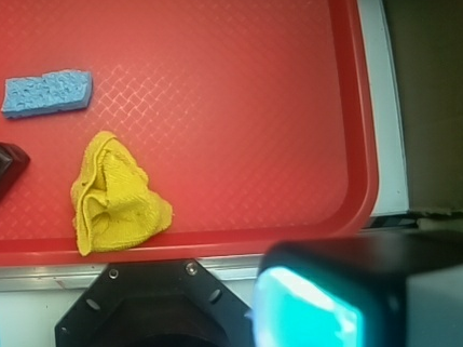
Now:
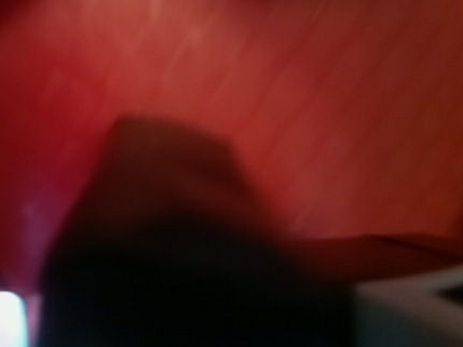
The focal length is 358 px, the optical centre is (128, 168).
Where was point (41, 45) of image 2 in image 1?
out of view
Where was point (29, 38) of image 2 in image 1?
out of view
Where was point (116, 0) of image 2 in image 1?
out of view
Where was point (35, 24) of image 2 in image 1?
out of view
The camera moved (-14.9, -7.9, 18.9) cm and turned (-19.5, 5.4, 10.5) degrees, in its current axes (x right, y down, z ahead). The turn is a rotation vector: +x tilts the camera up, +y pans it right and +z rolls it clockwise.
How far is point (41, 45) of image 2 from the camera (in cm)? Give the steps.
Match in image 1: out of view, so can't triangulate
Depth by eye ≈ 5.4 cm
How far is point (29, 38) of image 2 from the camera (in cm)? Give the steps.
Match in image 1: out of view, so can't triangulate
Depth by eye ≈ 5.4 cm
